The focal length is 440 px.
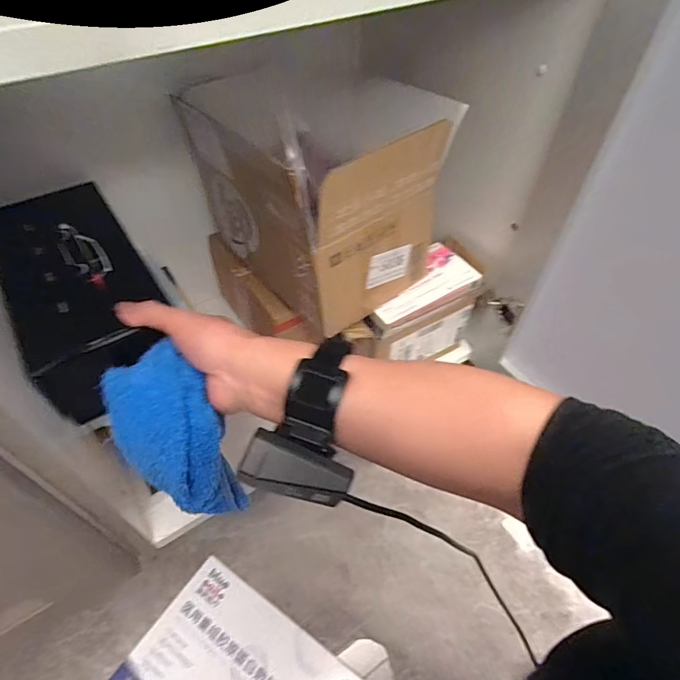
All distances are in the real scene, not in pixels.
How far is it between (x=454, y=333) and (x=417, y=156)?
0.258m

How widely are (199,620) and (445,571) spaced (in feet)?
1.174

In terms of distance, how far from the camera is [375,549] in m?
0.606

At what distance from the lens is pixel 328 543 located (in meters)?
0.609

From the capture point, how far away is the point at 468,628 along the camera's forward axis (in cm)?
54.7

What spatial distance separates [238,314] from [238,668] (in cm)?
41.3

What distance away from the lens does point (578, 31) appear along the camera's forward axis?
0.338 meters

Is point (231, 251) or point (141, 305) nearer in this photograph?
point (141, 305)

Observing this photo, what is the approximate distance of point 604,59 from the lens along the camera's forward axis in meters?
0.328

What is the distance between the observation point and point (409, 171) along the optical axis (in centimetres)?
38.7

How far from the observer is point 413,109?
1.360ft

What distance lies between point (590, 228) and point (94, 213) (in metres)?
0.494

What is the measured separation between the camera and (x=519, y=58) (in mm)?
386

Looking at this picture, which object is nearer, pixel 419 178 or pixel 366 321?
pixel 419 178

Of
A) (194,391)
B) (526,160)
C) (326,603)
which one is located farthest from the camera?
(326,603)

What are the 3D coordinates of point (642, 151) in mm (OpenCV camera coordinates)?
(223, -139, 324)

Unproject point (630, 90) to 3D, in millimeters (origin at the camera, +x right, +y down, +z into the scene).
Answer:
(210, -180, 317)

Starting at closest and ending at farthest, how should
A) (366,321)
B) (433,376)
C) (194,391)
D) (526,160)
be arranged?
(433,376), (194,391), (526,160), (366,321)

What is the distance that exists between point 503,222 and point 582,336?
146mm

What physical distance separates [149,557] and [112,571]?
0.544 feet

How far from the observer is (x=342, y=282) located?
0.423 metres

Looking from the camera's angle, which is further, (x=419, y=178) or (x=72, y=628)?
(x=72, y=628)

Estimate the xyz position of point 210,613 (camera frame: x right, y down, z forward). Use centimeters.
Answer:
(-10.1, 21.5, 34.5)
